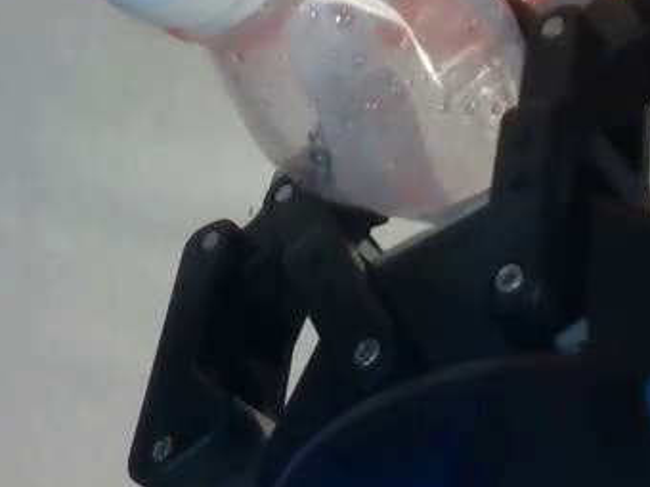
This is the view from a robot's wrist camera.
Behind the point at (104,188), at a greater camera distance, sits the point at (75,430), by 8.9 centimetres.
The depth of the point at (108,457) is 64.1 centimetres.
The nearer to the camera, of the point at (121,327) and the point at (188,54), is the point at (188,54).
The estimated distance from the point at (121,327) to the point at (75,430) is 7.5 centimetres.
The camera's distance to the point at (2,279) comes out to 55.7 centimetres.
